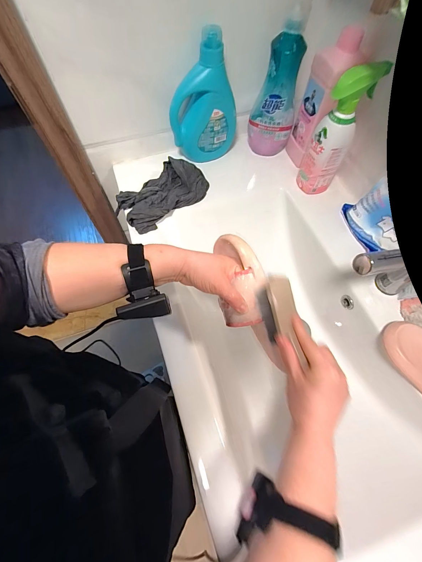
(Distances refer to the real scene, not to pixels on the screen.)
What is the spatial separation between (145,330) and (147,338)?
40 mm

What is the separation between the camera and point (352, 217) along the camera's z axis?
53.4 centimetres

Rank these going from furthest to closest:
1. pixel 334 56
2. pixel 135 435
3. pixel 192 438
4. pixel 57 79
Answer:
pixel 57 79 > pixel 334 56 > pixel 192 438 > pixel 135 435

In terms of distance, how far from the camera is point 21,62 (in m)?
0.419

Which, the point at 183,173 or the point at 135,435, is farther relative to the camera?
the point at 183,173

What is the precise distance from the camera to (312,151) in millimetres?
518

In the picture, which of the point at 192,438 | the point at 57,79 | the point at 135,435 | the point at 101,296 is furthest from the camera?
the point at 57,79

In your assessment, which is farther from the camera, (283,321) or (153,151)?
(153,151)

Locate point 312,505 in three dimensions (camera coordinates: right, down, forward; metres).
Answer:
(0.096, 0.212, 0.238)

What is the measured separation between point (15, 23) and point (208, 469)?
0.699m

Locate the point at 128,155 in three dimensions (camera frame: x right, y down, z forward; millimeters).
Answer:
(-201, -307, 619)

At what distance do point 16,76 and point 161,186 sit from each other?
291mm

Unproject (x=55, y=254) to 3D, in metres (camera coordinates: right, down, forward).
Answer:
(-0.182, -0.031, 0.296)

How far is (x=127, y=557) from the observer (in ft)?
0.738

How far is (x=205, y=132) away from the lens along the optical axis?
569 millimetres

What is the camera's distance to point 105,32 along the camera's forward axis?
494mm

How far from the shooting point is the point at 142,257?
0.328m

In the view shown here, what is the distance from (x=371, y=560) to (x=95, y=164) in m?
1.010

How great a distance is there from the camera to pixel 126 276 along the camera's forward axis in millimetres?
321

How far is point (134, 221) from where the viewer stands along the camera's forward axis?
0.518 m

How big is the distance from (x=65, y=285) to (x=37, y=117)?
0.419 m

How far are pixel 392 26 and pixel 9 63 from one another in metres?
0.629

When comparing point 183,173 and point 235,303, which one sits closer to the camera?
point 235,303
